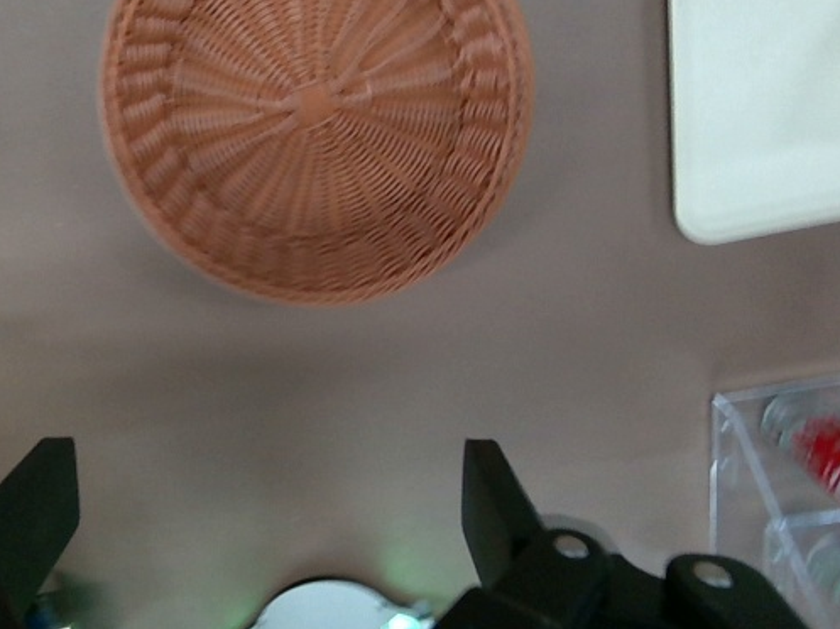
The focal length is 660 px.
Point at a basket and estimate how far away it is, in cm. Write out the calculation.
Location: (316, 73)
Endpoints: (102, 87), (531, 87)
Size in pixels = 531 - 102 = 429 px
True size: about 28.5 cm
Distance = focal length * true size / size in pixels = 660 * 28.5 / 429 = 43.8 cm
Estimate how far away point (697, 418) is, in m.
0.60
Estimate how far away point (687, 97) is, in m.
0.49
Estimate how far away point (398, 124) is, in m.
0.49
